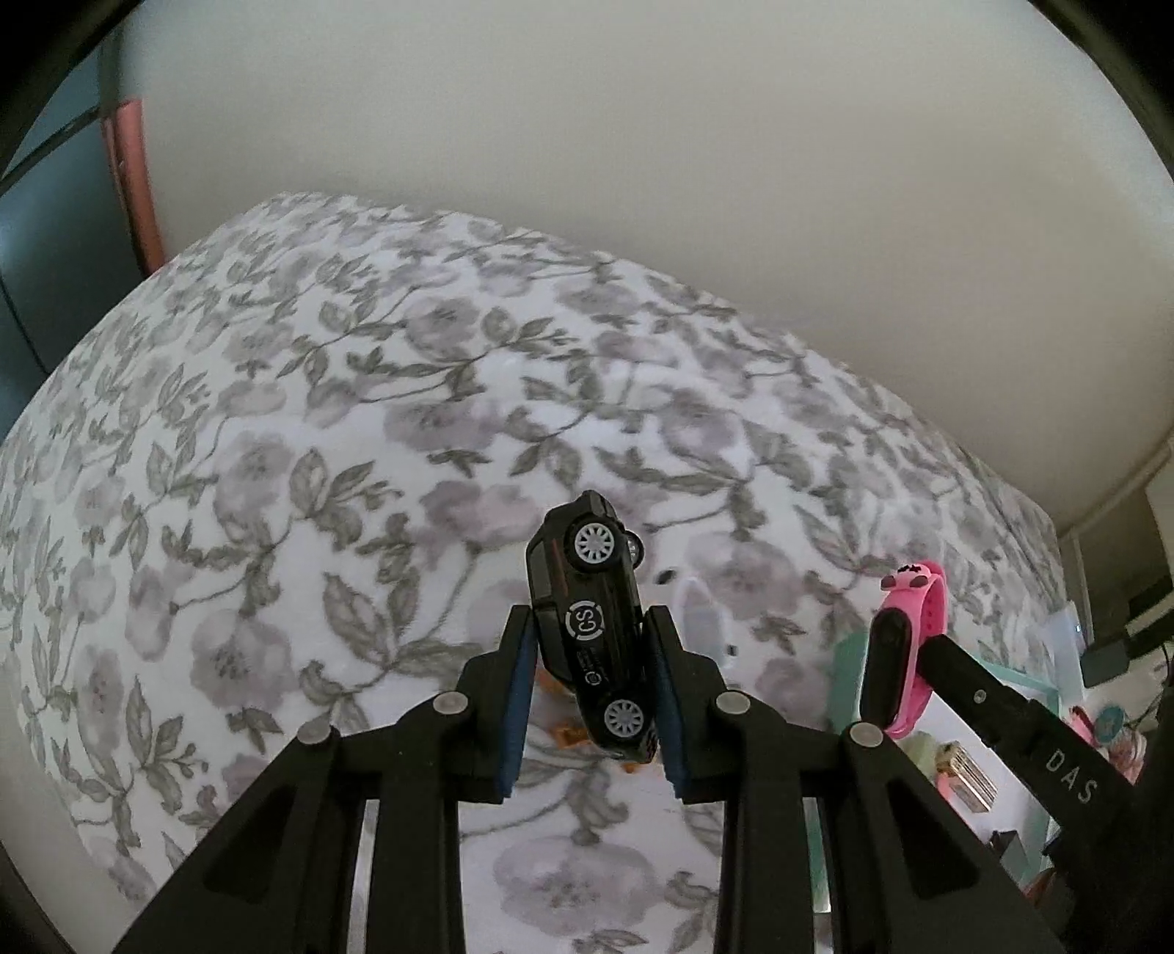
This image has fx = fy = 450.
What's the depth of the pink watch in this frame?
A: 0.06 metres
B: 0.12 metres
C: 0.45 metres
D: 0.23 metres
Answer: B: 0.12 metres
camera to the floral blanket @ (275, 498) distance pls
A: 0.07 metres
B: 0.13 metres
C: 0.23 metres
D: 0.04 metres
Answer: C: 0.23 metres
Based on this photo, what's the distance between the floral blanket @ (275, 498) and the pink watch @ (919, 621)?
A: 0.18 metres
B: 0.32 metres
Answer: B: 0.32 metres
